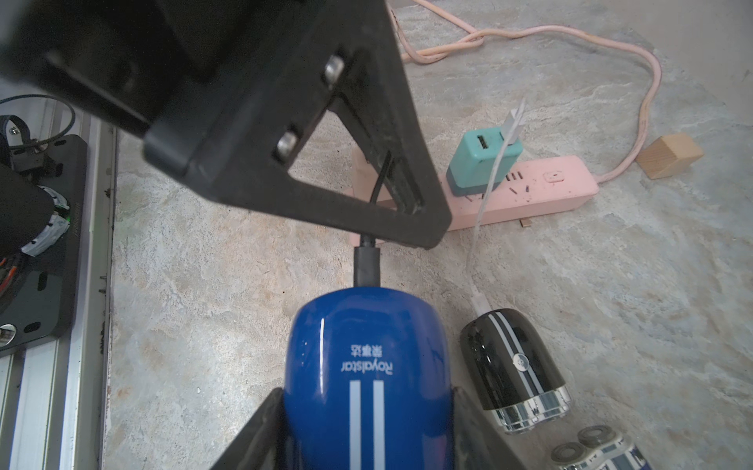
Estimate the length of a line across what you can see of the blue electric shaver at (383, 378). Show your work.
Actual span ≈ 5.2 cm
Edge pixels: (285, 378), (449, 378)
Apparent span = 449 - 285 = 164 px
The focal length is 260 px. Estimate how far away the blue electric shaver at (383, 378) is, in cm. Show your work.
Distance from the camera = focal length * actual span / apparent span = 260 * 5.2 / 164 = 8.2 cm
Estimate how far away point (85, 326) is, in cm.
20.6
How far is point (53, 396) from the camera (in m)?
0.186
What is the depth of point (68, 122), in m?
0.292
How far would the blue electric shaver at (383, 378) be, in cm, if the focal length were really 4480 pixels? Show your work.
Distance from the camera = focal length * actual span / apparent span = 4480 * 5.2 / 164 = 142.0 cm
